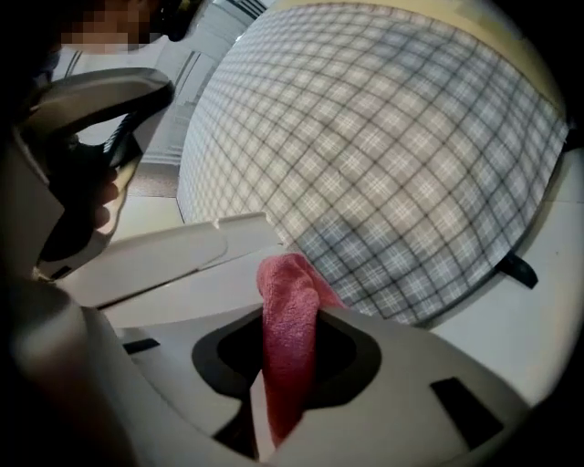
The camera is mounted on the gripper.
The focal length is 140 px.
Query: What distance is there between point column 200, row 212 and point column 302, row 252? (Unit: centimetres)
Result: 76.2 centimetres
Query: Tell me the distance from the camera to point column 240, row 140. (Unit: centimetres)
Result: 45.6 centimetres
Query: What's the depth of point column 359, row 202 in this frame? (Unit: centimetres)
Result: 28.7 centimetres
Query: Determine the additional camera distance of point column 302, row 252 over point column 197, row 297. (Unit: centimetres)
Result: 27.5 centimetres
Query: Which one is more distant from the lens: point column 200, row 212 or point column 340, row 246?
Result: point column 200, row 212
Query: Tell me how far into the scene point column 364, row 297 sits, measured from the camera. (Unit: centimetres)
Result: 30.7 centimetres
